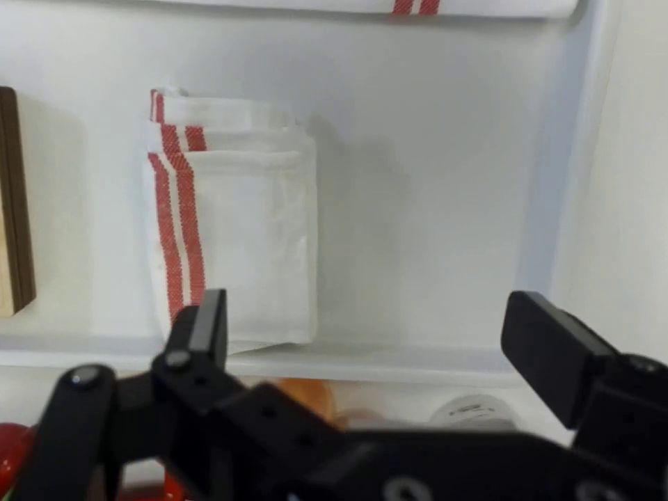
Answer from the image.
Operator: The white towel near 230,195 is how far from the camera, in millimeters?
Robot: 304 mm.
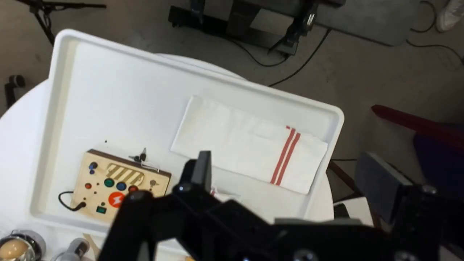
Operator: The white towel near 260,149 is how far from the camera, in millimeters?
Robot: 638 mm.
